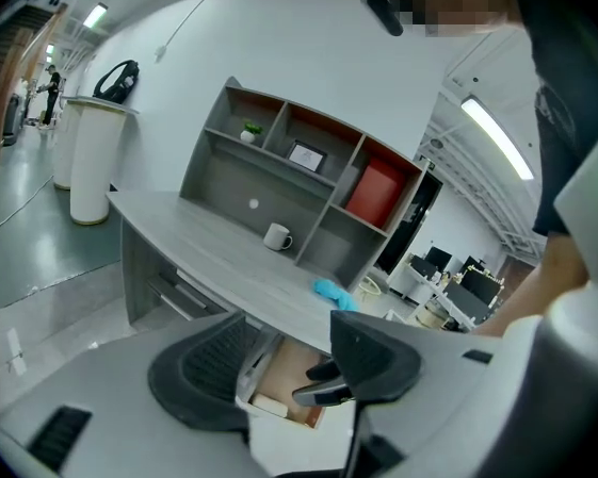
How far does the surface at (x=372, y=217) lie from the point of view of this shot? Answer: 63.8 cm
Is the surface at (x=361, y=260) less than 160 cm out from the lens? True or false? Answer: True
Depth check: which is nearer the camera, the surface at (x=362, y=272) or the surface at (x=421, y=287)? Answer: The surface at (x=362, y=272)
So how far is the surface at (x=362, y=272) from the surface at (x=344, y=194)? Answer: 33.4 cm
